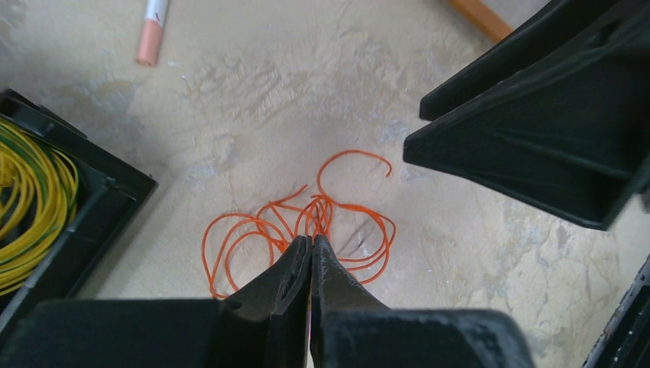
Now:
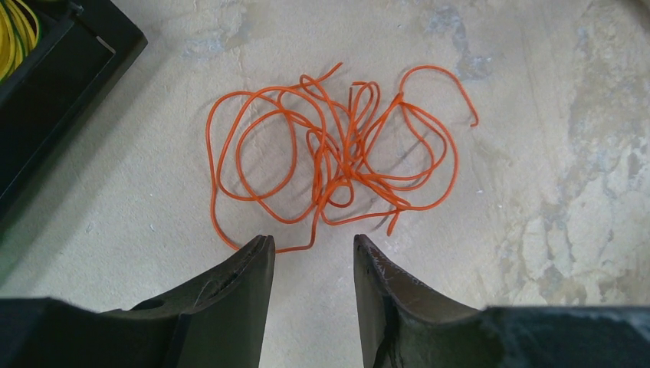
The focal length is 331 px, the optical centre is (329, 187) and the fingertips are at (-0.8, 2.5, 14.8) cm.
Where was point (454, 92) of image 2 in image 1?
[404, 190]
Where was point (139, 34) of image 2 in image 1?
[152, 181]
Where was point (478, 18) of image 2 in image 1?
[423, 126]
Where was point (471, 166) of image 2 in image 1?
[420, 250]
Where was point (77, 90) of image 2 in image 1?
[108, 230]
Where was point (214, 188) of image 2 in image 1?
[210, 290]
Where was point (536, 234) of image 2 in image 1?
[480, 303]
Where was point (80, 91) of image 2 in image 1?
[110, 230]
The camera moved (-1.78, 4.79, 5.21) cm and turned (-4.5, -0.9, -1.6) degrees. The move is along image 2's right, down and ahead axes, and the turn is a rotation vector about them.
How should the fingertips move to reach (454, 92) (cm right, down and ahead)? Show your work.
Same point in image 1: (404, 190)
Lens distortion: small
Corrected for the turn = (404, 190) rotated by (4.5, 0.9, 1.6) degrees = (410, 166)
Disparity in y = 166 - 92 = 74 px
Pixels from centre = 166 - 187 = -21 px
Depth = (focal length * move down - pixels from centre * move ahead) / disparity = (331 * 4.79 - (-21) * 5.21) / 74 = (1585.49 - (-109.41)) / 74 = 1694.9 / 74 = 22.9 cm
Right of the camera = (x - centre x) * depth / focal length = (454 - 329) * 22.9 / 331 = 8.6 cm
Down from the camera = (y - centre y) * depth / focal length = (92 - 187) * 22.9 / 331 = -6.6 cm
Offset = (right, down, depth) - fingertips = (8.6, -6.6, 22.9) - (-0.8, 2.5, 14.8) = (9.4, -9.1, 8.1) cm
If I closed now, would that point be between the fingertips? no
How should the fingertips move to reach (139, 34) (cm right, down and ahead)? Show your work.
Same point in image 1: (152, 181)
Lens distortion: small
Corrected for the turn = (152, 181) rotated by (4.5, 0.9, 1.6) degrees = (158, 150)
Disparity in y = 150 - 34 = 116 px
Pixels from centre = 150 - 187 = -37 px
Depth = (focal length * move down - pixels from centre * move ahead) / disparity = (331 * 4.79 - (-37) * 5.21) / 116 = (1585.49 - (-192.77)) / 116 = 1778.26 / 116 = 15.3 cm
Right of the camera ≈ -9.0 cm
Down from the camera ≈ -7.2 cm
Offset = (right, down, depth) - fingertips = (-9.0, -7.2, 15.3) - (-0.8, 2.5, 14.8) = (-8.2, -9.7, 0.5) cm
If I closed now, would that point be between the fingertips? no
